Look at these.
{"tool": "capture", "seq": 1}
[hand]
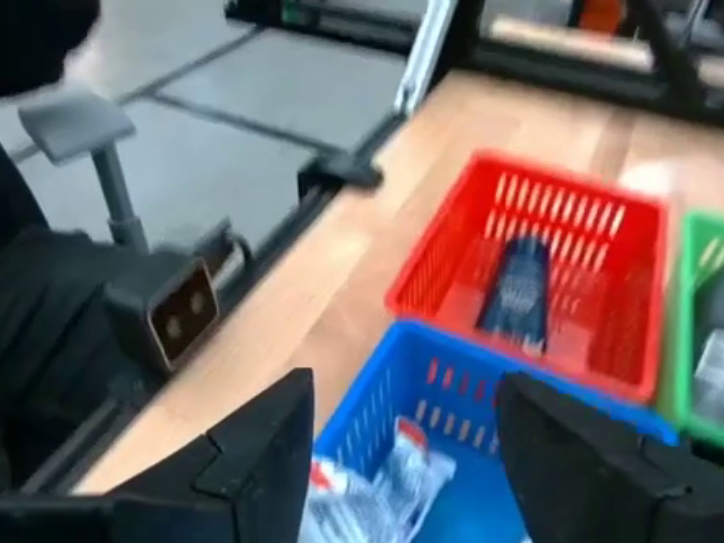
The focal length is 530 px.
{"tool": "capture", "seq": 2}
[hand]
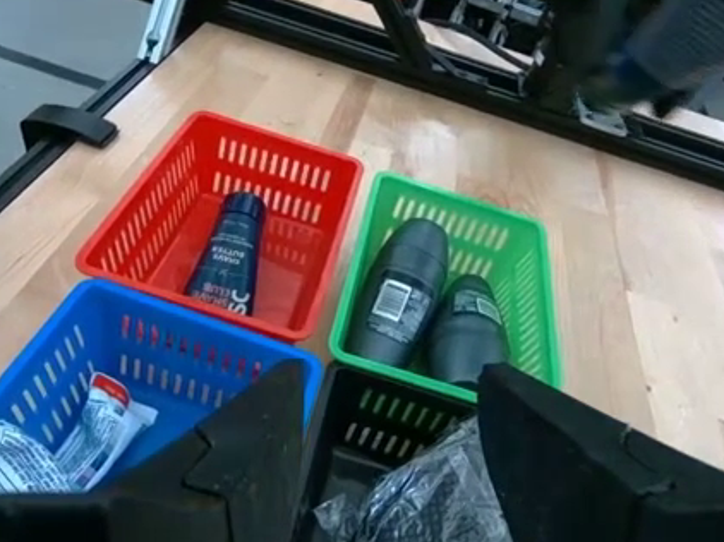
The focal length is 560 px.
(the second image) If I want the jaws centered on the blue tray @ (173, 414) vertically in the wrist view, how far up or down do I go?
9.9 cm down
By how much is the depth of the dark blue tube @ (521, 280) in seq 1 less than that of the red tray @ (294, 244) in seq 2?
8.4 cm
